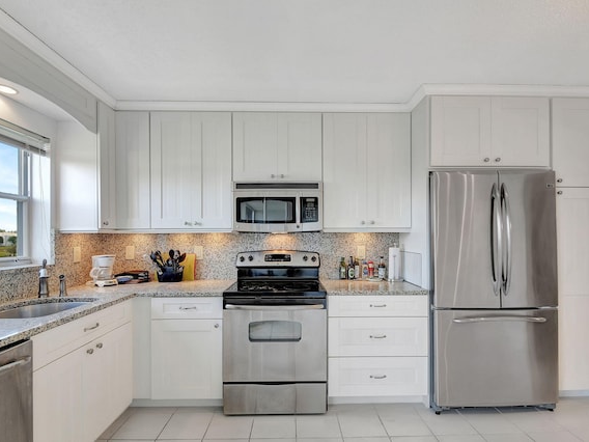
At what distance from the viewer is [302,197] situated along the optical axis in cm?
296

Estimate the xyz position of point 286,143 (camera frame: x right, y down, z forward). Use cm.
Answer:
(-7, -66, 300)

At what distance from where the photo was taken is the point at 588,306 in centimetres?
270

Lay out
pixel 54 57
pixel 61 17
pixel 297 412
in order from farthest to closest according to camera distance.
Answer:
pixel 297 412 → pixel 54 57 → pixel 61 17

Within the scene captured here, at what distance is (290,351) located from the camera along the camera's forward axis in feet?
8.59

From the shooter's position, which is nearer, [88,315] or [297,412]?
[88,315]

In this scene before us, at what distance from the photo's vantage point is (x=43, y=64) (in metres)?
2.15

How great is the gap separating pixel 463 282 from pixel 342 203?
111 cm

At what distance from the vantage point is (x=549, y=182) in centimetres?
259

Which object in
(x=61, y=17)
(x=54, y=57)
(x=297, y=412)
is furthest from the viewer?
(x=297, y=412)

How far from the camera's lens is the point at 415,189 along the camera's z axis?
2.92 meters

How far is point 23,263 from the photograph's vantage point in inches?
98.3

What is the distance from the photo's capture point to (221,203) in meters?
3.00

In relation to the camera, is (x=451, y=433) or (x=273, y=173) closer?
(x=451, y=433)

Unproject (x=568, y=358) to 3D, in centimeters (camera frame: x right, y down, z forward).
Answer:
(211, 106, 271)

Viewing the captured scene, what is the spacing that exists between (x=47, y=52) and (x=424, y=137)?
258 cm

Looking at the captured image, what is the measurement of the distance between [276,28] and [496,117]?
1.83m

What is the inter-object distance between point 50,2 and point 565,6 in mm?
2494

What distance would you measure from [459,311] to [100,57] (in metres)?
2.98

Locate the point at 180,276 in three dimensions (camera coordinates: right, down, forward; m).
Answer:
(-1.01, 0.50, 3.15)

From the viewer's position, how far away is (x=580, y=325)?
2.70 metres

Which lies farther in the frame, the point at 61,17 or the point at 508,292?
the point at 508,292

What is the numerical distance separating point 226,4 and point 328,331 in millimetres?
2189
